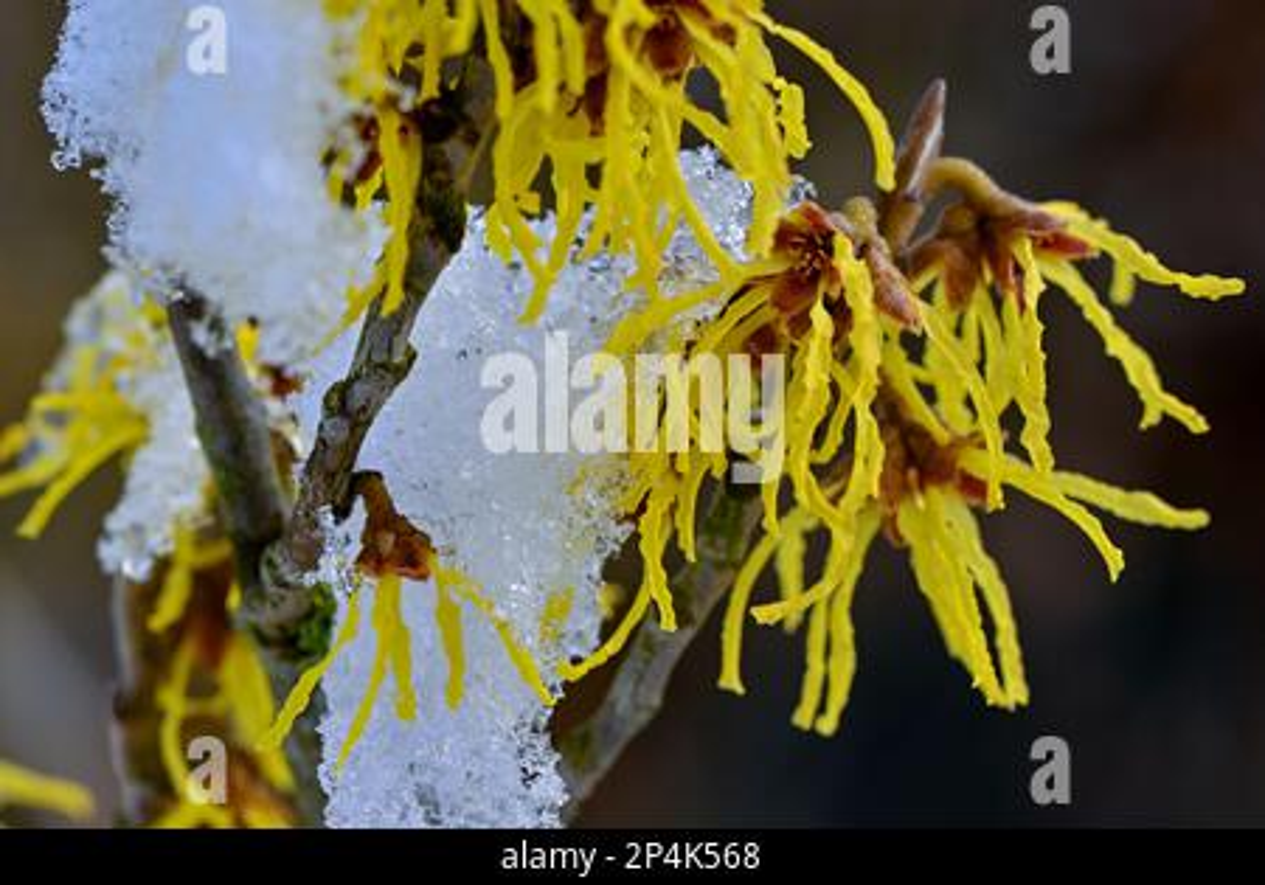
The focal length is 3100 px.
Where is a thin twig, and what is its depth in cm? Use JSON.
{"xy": [662, 644], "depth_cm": 21.1}
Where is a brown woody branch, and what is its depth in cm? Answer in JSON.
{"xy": [338, 431], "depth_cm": 18.6}
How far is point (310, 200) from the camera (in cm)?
18.1
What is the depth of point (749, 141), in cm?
17.7
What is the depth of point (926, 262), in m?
0.201
